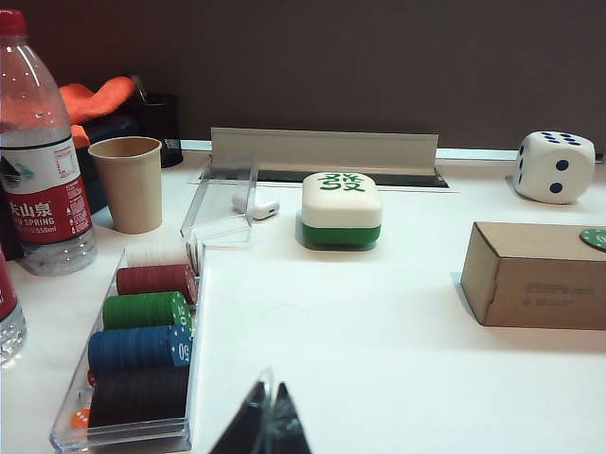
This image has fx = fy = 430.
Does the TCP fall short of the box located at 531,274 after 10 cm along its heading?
yes

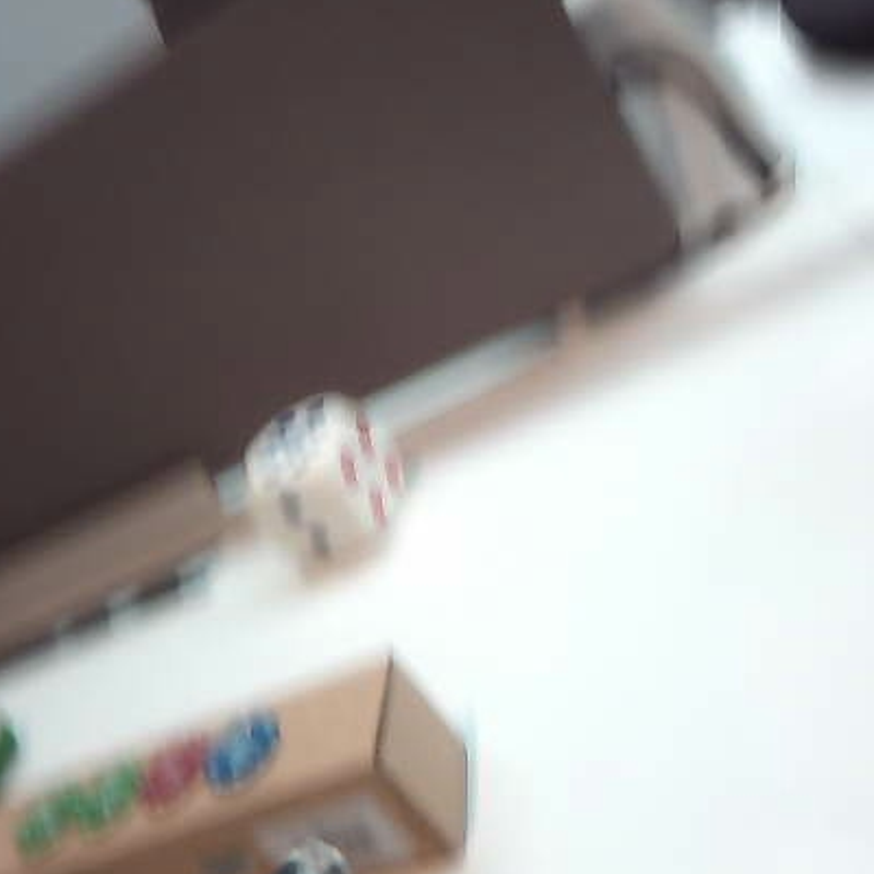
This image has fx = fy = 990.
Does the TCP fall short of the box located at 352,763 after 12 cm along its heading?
yes

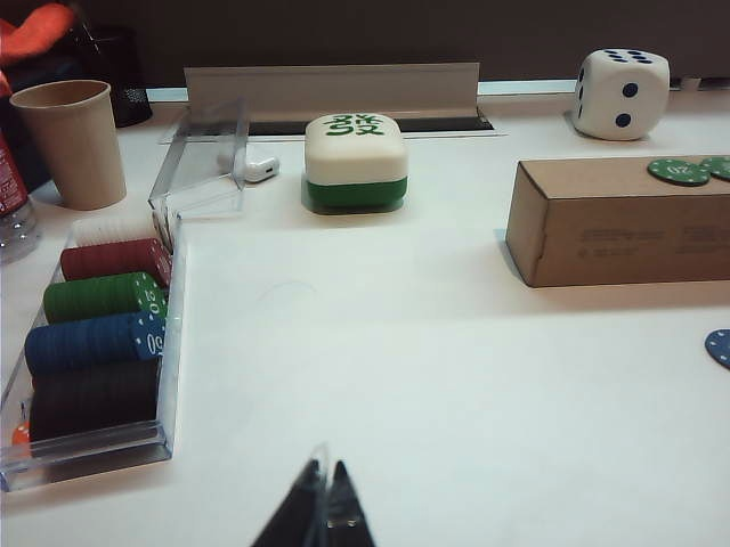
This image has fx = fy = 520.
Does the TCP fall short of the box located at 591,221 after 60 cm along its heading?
no

